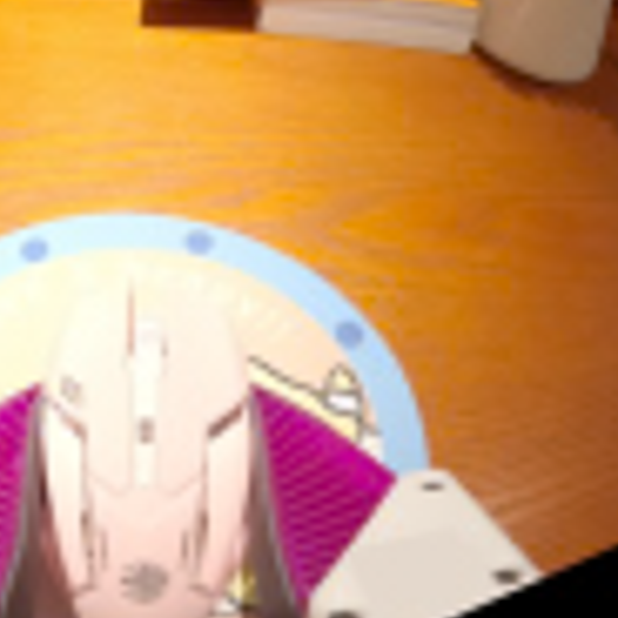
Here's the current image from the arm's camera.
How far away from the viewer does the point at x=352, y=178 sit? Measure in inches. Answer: approximately 11.3 inches
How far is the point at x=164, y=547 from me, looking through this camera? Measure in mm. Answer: approximately 153 millimeters
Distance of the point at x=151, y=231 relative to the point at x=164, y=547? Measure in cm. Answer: approximately 13.9 centimeters
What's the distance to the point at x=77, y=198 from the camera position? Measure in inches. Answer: approximately 9.7 inches
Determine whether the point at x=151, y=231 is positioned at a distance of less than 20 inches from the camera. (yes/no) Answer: yes
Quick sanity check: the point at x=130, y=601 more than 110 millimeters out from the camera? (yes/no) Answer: yes
